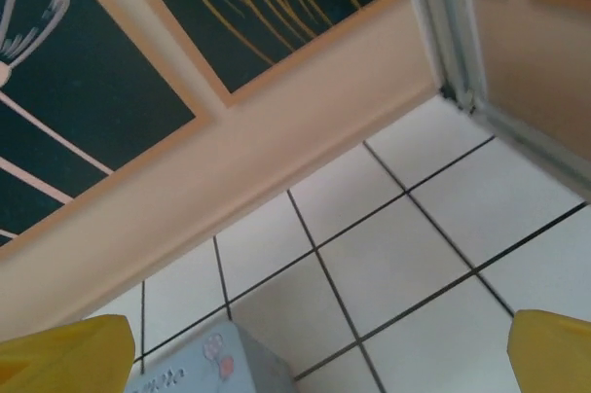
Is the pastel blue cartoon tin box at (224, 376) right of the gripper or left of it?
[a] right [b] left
b
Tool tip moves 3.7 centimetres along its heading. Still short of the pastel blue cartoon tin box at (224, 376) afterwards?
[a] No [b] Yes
b
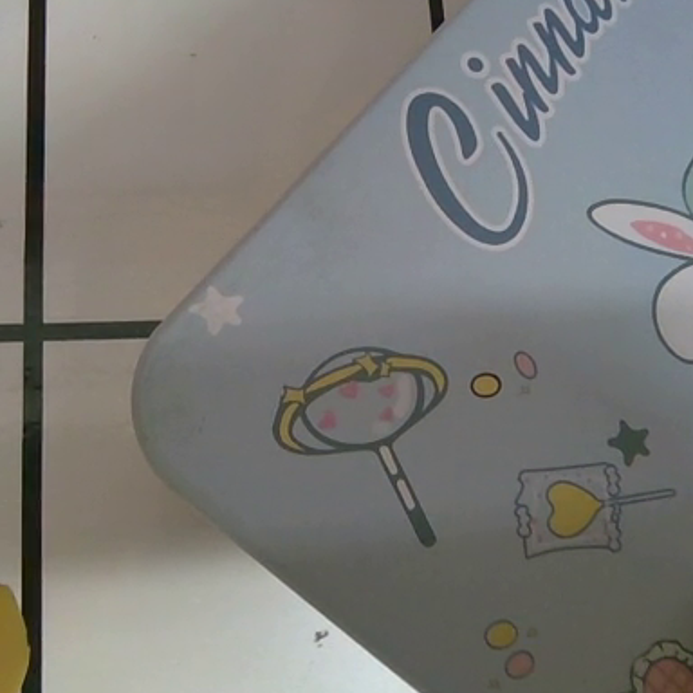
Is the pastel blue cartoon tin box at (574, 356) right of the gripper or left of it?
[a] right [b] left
a
